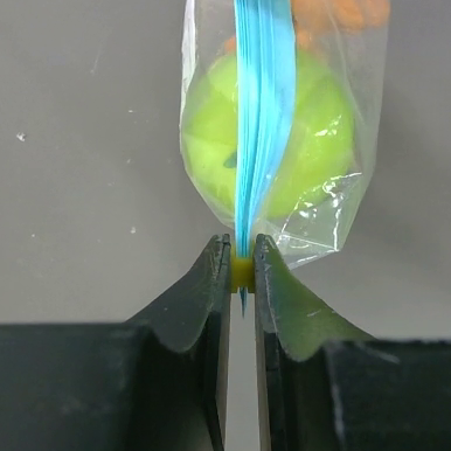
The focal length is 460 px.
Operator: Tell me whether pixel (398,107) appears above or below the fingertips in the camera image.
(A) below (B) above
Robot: (B) above
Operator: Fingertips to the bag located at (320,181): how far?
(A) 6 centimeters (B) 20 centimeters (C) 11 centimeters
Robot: (A) 6 centimeters
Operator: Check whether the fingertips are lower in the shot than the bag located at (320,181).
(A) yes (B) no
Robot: (A) yes
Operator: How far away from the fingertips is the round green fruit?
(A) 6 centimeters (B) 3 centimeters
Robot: (A) 6 centimeters
